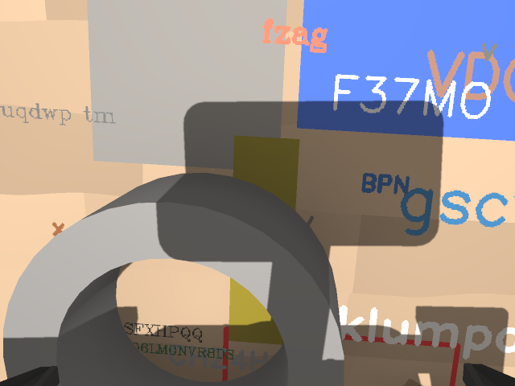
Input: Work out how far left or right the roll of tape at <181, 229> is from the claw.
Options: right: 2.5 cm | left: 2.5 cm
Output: left: 2.5 cm
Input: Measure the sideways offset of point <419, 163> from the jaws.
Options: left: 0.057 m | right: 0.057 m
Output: right: 0.057 m
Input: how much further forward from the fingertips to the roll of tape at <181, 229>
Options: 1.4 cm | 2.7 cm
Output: 2.7 cm
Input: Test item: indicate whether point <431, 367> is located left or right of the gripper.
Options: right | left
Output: right
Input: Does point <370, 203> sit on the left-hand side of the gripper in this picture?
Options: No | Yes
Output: No
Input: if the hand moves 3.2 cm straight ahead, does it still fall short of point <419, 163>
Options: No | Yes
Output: Yes
